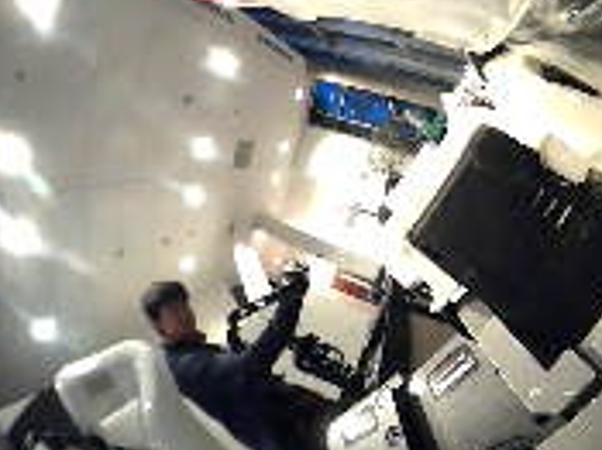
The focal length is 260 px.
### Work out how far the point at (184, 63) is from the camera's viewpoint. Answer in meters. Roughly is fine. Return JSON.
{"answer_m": 3.1}

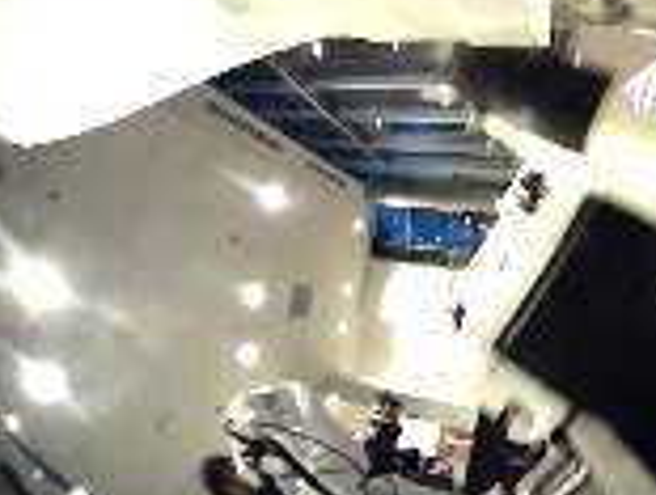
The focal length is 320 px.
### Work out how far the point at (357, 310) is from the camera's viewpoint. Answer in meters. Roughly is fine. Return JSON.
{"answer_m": 7.3}

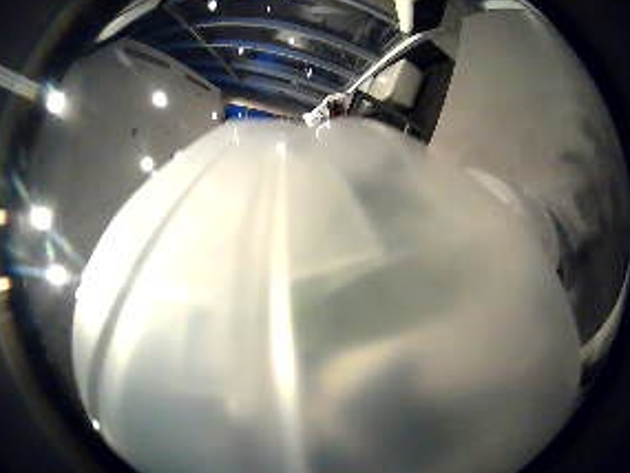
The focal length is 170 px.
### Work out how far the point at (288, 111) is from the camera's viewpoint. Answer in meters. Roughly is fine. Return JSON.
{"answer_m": 4.4}

